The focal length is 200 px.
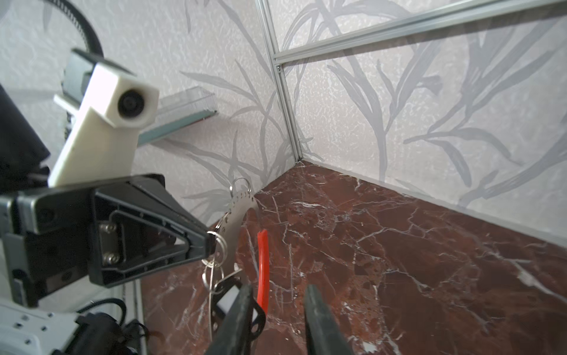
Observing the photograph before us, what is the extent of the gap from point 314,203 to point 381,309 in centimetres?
32.2

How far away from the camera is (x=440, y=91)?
0.433 metres

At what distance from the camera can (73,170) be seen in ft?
0.434

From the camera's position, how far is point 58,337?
1.028 feet

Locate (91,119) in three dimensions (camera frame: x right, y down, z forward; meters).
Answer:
(-0.117, -0.035, 0.127)

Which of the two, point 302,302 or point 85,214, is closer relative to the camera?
point 85,214

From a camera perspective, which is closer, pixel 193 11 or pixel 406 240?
pixel 406 240

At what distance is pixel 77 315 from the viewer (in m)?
0.345

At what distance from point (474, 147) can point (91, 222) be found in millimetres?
635

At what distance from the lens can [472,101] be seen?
0.402m

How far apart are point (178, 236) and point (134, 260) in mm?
44

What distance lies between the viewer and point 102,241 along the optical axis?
0.430 feet

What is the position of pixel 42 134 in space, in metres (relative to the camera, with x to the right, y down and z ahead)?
(-0.555, -0.100, 0.474)

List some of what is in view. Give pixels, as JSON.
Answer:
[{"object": "white label", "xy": [229, 302]}]

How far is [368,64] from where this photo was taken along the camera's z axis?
518mm

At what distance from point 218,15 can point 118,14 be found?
261 millimetres

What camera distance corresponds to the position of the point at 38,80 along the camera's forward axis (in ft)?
1.472

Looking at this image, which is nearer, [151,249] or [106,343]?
[151,249]
